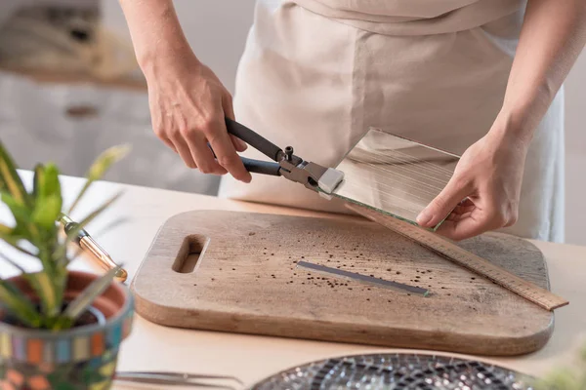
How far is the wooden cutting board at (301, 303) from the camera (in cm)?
110.5
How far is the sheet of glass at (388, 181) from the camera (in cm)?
121.7
